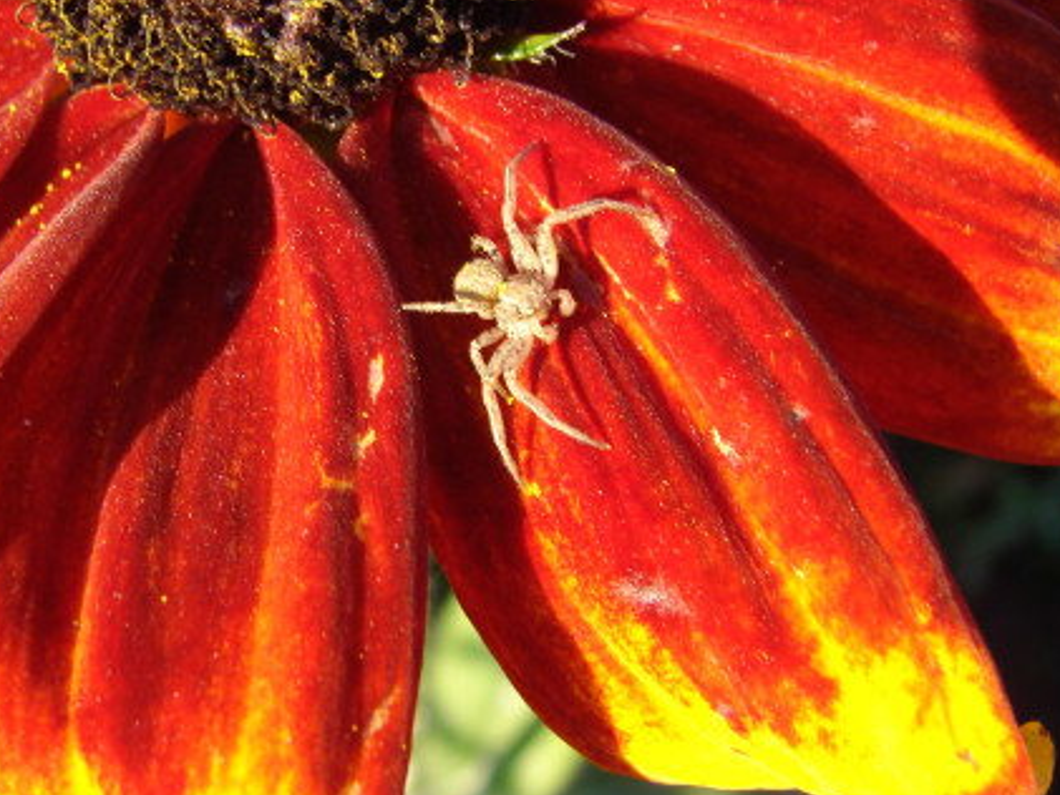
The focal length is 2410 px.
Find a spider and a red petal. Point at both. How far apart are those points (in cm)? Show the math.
Spider: at (522, 303), depth ~ 9.1 cm
Red petal: at (686, 499), depth ~ 9.2 cm
Gap in the image plane ~ 1.0 cm
Depth gap = 9.2 - 9.1 = 0.1 cm
Straight-line distance = sqrt(gap in the image plane**2 + depth gap**2) = sqrt(1.0**2 + 0.1**2) = 1.0 cm
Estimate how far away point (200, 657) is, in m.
0.088
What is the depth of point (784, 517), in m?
0.090
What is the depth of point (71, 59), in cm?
10.2
